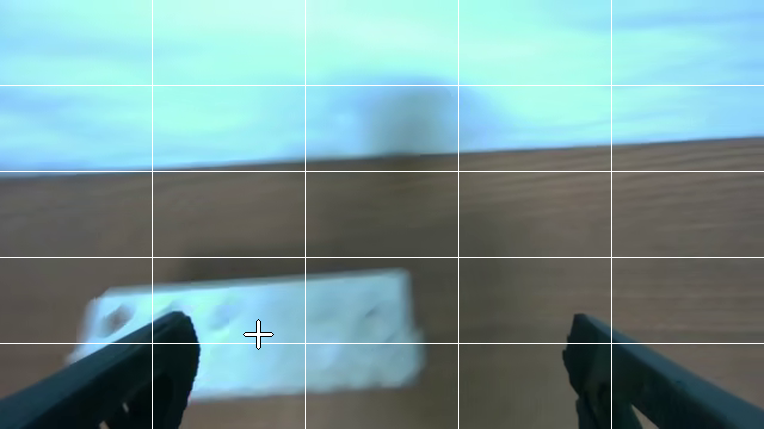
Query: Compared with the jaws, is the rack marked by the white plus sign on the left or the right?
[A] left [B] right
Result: A
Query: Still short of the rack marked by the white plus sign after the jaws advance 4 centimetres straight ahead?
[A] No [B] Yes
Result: B
